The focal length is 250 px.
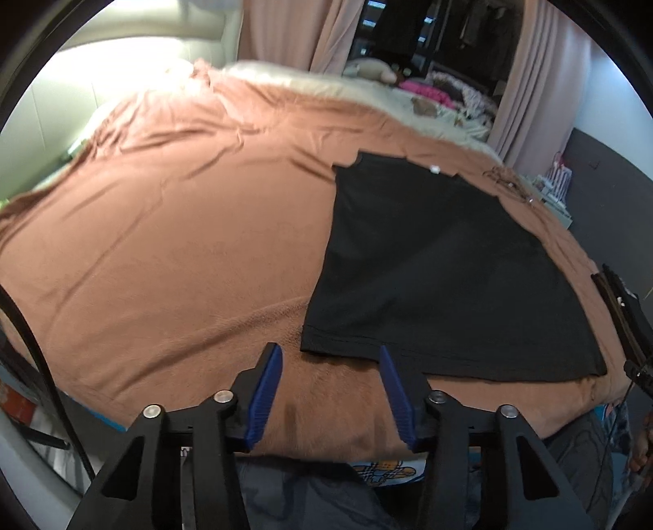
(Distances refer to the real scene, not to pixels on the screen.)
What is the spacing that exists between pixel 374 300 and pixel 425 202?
0.27m

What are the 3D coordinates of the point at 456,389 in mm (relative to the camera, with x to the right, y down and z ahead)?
(100, 82, 161)

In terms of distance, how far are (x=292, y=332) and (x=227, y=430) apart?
0.11m

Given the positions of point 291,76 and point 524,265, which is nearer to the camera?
point 524,265

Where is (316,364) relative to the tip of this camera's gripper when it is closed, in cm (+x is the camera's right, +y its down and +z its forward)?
(-0.6, 1.8, 2.6)

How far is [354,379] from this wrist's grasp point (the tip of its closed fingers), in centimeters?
4.1

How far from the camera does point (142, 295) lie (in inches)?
6.34

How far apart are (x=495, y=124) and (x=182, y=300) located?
2014 millimetres

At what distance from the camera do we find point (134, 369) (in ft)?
0.40

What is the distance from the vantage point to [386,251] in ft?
0.84

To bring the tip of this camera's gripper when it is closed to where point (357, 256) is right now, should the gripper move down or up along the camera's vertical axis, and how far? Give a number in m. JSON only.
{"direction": "up", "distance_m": 0.061}

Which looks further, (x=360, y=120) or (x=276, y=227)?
(x=360, y=120)

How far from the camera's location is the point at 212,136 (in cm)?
45.6

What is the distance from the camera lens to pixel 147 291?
16.4 centimetres

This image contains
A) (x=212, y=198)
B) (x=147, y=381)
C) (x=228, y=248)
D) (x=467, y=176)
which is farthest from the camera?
(x=467, y=176)

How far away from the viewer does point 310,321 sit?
0.571 feet

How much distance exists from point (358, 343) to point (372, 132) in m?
0.80

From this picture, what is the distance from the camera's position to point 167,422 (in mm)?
61

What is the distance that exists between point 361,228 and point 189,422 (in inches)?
9.95

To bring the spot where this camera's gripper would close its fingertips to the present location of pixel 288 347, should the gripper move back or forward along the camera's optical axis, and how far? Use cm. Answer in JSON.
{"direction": "forward", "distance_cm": 3.0}

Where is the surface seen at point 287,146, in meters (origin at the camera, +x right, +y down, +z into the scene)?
(-0.081, -0.285, 0.463)

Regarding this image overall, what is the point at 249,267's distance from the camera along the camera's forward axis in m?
0.20

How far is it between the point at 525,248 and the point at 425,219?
0.819ft

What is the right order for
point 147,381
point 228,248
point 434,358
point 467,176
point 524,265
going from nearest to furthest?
point 147,381
point 434,358
point 228,248
point 524,265
point 467,176

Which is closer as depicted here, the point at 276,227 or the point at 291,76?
the point at 276,227

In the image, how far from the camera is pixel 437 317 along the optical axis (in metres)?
0.21

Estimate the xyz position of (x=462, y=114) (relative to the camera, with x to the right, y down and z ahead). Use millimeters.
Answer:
(951, -1183, 1267)
